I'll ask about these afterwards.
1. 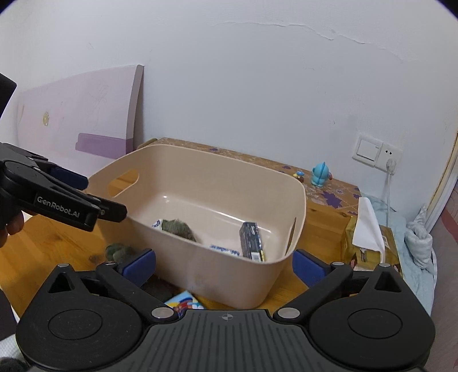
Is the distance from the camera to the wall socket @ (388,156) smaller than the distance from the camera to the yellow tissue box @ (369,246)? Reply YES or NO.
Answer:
NO
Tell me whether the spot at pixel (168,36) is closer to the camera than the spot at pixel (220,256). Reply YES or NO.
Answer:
NO
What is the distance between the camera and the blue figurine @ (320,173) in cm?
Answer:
55.7 cm
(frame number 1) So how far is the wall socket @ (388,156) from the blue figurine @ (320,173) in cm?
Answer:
27.0 cm
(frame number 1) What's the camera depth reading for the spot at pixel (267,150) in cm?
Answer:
68.6 cm
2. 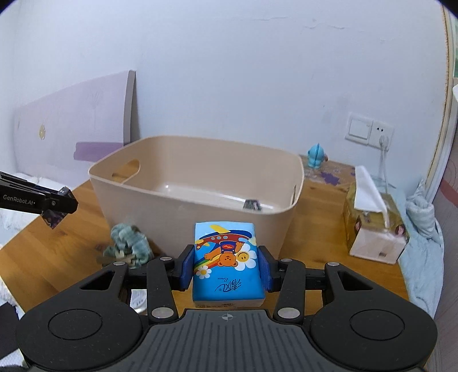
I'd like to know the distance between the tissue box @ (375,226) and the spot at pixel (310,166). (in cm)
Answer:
36.3 cm
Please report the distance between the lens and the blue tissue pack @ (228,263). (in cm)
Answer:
12.0 cm
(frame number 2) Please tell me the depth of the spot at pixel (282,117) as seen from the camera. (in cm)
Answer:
64.1 cm
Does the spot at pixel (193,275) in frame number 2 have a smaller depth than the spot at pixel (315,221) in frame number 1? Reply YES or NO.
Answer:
YES
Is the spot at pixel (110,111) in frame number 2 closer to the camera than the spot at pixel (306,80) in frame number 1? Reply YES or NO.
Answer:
NO
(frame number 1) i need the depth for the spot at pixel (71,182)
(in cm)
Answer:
19.8 cm
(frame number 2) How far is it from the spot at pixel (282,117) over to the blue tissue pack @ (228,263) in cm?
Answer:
62.9 cm
